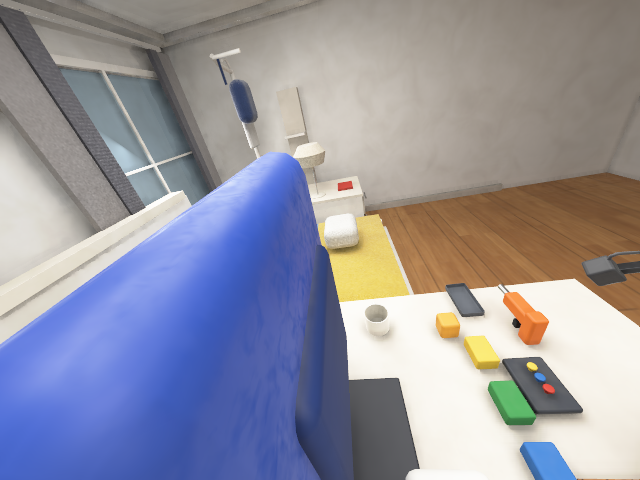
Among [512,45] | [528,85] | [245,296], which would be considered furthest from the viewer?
[528,85]

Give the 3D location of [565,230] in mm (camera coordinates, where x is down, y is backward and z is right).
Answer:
(-101, -2427, 2611)

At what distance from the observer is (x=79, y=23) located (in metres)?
1.82

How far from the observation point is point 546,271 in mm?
2020

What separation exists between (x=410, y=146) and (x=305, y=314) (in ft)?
11.60

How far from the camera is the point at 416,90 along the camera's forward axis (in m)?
2.94

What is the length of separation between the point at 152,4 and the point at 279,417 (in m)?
3.33

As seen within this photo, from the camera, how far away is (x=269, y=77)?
295.7 cm

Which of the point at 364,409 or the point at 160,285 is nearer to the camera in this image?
the point at 160,285

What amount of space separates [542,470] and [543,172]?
4241 mm

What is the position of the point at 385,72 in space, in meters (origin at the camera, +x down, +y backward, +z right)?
(-2.100, -2.861, 0.821)

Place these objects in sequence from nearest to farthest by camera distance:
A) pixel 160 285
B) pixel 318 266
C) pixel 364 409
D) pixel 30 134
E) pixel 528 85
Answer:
pixel 160 285
pixel 318 266
pixel 364 409
pixel 30 134
pixel 528 85

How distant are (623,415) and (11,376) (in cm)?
117.8

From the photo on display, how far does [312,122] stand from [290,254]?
10.920 ft

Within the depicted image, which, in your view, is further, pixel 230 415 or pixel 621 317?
pixel 621 317

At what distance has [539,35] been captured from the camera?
8.553 ft

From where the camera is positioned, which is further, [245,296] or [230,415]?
[245,296]

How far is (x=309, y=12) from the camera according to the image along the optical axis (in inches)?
103.05

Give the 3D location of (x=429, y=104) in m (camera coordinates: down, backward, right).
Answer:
(-1.787, -3.009, 1.444)

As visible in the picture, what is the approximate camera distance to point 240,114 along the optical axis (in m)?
2.44

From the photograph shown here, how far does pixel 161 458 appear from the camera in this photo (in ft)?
0.33

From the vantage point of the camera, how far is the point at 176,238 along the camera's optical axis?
18.3 cm

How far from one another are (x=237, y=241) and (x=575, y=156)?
491.3 cm
